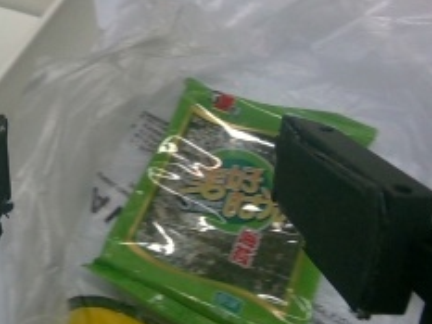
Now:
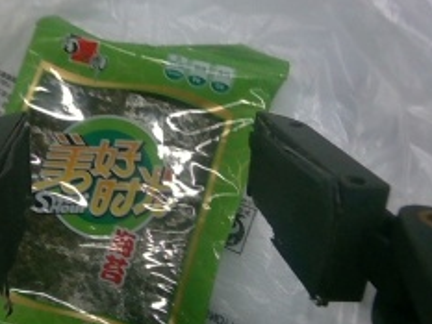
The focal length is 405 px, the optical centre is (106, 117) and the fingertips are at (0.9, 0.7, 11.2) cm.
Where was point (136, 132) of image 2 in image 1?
[260, 162]
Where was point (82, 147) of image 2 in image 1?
[218, 168]
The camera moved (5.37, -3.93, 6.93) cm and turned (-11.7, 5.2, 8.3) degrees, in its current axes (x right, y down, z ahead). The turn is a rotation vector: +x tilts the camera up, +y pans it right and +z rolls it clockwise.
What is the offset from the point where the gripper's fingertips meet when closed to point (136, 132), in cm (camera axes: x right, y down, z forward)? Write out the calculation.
Match in image 1: (260, 162)
Lens distortion: small
Corrected for the turn = (260, 162) rotated by (11.7, -5.2, -8.3) degrees = (218, 60)
Disparity in x = 218 - 136 = 82 px
Pixels from centre = 218 - 106 = 112 px
Depth = (focal length * move right - pixels from centre * move ahead) / disparity = (405 * 5.37 - 112 * 6.93) / 82 = (2174.85 - 776.16) / 82 = 1398.69 / 82 = 17.1 cm
Right of the camera = (x - centre x) * depth / focal length = (136 - 106) * 17.1 / 405 = 1.3 cm
Down from the camera = (y - centre y) * depth / focal length = (132 - 117) * 17.1 / 405 = 0.6 cm
Offset = (right, down, depth) - fingertips = (1.3, 0.6, 17.1) - (0.9, 0.7, 11.2) = (0.4, -0.1, 5.9) cm
Between the fingers? no
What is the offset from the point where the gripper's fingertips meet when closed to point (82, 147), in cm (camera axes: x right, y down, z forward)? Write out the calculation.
Match in image 1: (218, 168)
Lens distortion: small
Corrected for the turn = (218, 168) rotated by (11.7, -5.2, -8.3) degrees = (179, 71)
Disparity in x = 179 - 82 = 97 px
Pixels from centre = 179 - 106 = 73 px
Depth = (focal length * move right - pixels from centre * move ahead) / disparity = (405 * 5.37 - 73 * 6.93) / 97 = (2174.85 - 505.89) / 97 = 1668.96 / 97 = 17.2 cm
Right of the camera = (x - centre x) * depth / focal length = (82 - 106) * 17.2 / 405 = -1.0 cm
Down from the camera = (y - centre y) * depth / focal length = (147 - 117) * 17.2 / 405 = 1.3 cm
Offset = (right, down, depth) - fingertips = (-1.0, 1.3, 17.2) - (0.9, 0.7, 11.2) = (-1.9, 0.6, 6.0) cm
Between the fingers? no
